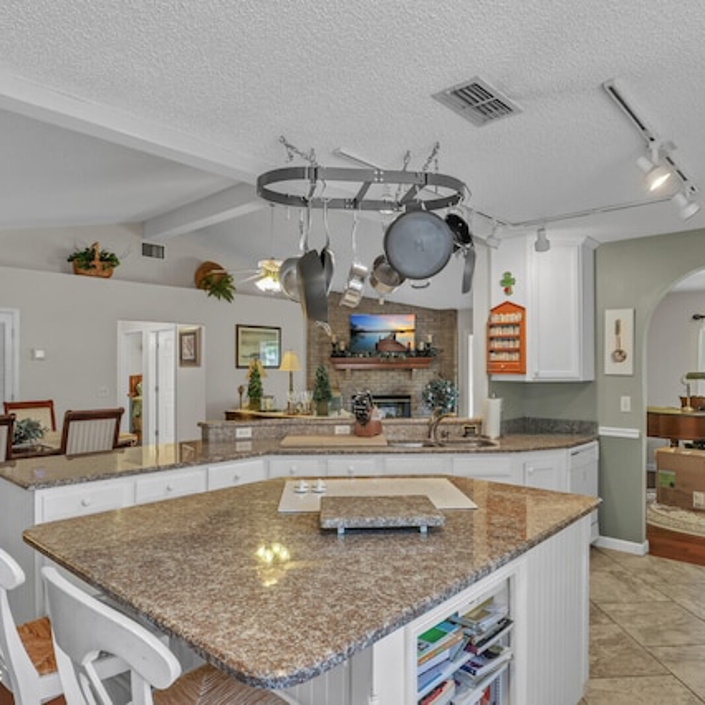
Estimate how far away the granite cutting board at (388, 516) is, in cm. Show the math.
Endpoints: (318, 515), (443, 514)
Physical size ≈ 36.6 cm
Apparent size = √((443 − 318)² + (515 − 514)²) = 125 px
Focal length ≈ 570 px
Distance from the camera = focal length × physical size / apparent size = 570 × 36.6 / 125 = 166.9 cm
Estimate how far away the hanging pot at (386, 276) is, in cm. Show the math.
Endpoints: (374, 259), (397, 288)
Physical size ≈ 17.8 cm
Apparent size = √((397 − 374)² + (288 − 259)²) = 37 px
Distance from the camera = focal length × physical size / apparent size = 570 × 17.8 / 37 = 274.2 cm
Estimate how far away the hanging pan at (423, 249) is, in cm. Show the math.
Endpoints: (382, 245), (454, 245)
Physical size ≈ 26.4 cm
Apparent size = 454 − 382 = 72 px
Distance from the camera = focal length × physical size / apparent size = 570 × 26.4 / 72 = 209.0 cm
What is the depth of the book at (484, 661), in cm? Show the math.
Endpoints: (457, 676), (509, 648)
Physical size ≈ 16.8 cm
Apparent size = √((509 − 457)² + (676 − 648)²) = 59 px
Distance from the camera = focal length × physical size / apparent size = 570 × 16.8 / 59 = 162.3 cm
